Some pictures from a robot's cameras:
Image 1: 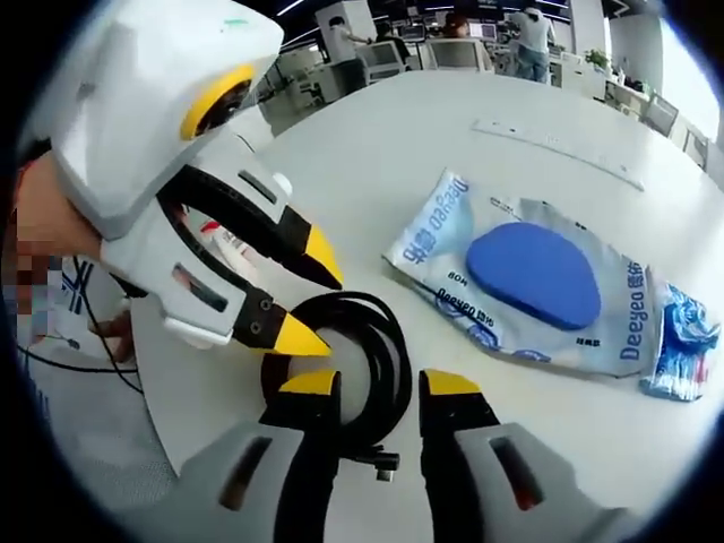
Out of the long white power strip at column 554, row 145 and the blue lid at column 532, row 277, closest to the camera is the blue lid.
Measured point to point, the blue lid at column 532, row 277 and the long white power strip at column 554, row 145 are 261 mm apart.
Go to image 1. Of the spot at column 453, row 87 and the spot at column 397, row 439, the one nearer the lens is the spot at column 397, row 439.
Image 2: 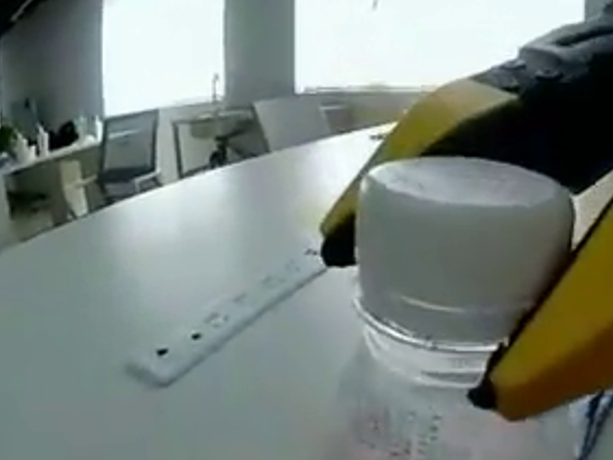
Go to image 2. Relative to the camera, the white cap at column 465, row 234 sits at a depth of 58 mm.
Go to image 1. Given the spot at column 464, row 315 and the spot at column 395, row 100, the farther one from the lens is the spot at column 395, row 100.
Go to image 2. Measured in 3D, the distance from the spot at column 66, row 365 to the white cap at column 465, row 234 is 398 mm.
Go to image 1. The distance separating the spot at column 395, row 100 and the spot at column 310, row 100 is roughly 4135 mm.
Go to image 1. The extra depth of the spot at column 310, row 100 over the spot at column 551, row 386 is 3371 mm.
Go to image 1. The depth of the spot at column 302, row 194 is 287 mm.
